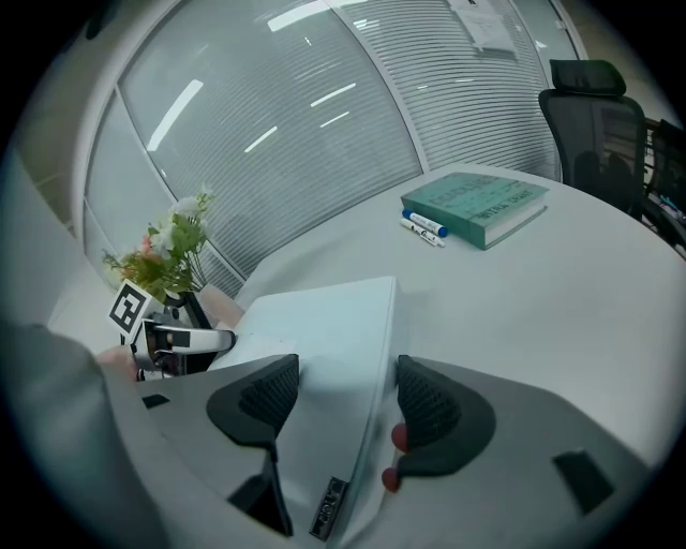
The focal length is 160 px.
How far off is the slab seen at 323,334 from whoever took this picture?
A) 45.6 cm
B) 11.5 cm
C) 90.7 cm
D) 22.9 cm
B
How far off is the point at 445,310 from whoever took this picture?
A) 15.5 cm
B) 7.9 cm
A
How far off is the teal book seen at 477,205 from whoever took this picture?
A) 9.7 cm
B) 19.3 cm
B
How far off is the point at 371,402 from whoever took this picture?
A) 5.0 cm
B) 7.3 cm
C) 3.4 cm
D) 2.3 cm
B
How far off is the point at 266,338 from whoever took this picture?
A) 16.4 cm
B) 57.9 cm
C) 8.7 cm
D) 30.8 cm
A
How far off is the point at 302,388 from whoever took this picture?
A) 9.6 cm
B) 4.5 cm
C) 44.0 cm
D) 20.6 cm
A
